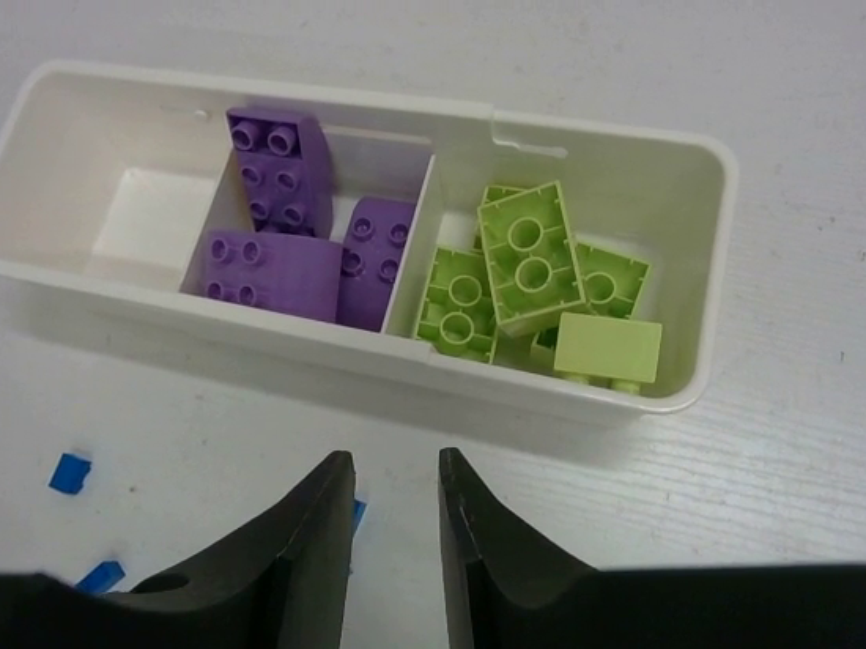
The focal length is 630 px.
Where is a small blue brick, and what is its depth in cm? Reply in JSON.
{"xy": [73, 468], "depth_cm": 27.0}
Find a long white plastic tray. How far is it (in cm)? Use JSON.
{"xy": [107, 177], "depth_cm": 30.2}
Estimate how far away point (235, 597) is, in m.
0.065
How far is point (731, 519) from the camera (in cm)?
23.0
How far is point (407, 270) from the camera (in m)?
0.235
